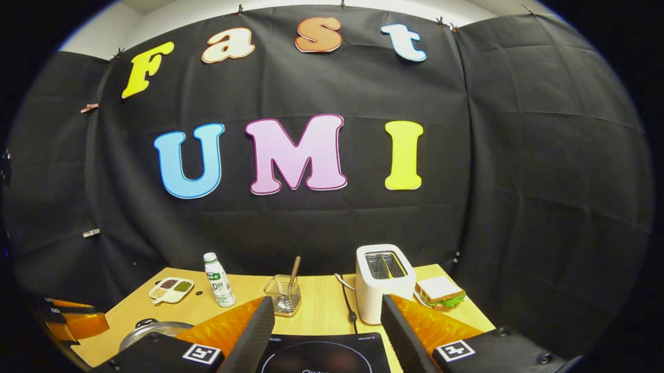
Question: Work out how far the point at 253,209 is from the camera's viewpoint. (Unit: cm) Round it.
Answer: Approximately 84 centimeters

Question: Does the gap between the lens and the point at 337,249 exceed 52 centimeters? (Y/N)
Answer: Y

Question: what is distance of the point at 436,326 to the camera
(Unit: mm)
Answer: Approximately 82 millimeters

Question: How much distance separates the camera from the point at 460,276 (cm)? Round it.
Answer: Approximately 93 centimeters

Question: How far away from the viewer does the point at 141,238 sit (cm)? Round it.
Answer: Approximately 70 centimeters

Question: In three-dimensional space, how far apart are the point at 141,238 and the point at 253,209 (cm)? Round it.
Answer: Approximately 58 centimeters

